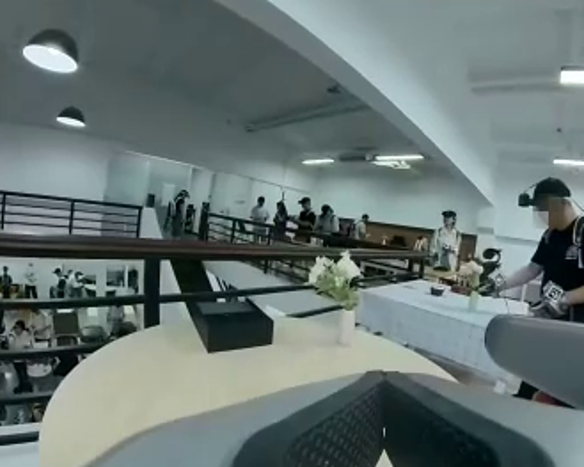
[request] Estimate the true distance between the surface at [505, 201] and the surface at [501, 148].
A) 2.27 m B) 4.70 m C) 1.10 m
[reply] C
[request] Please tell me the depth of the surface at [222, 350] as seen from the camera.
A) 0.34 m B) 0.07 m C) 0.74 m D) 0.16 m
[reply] C
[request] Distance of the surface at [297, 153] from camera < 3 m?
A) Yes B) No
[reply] B
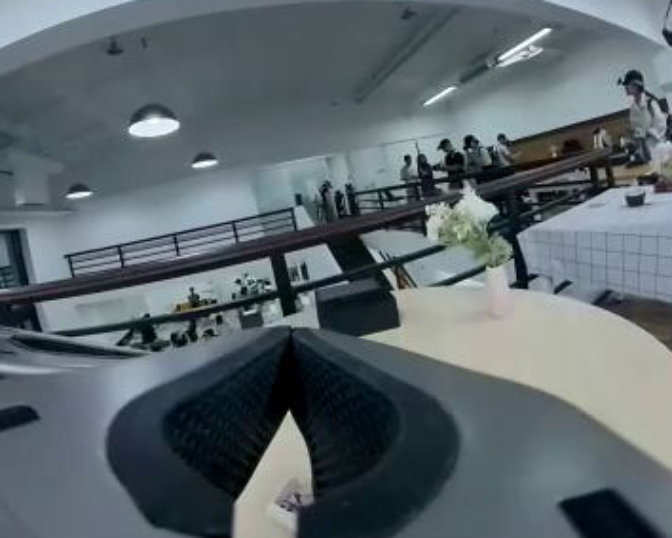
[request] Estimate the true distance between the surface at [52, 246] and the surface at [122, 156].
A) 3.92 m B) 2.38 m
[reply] B
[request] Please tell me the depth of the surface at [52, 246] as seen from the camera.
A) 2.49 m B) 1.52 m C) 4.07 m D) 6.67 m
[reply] C
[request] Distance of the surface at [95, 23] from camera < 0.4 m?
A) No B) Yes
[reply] A
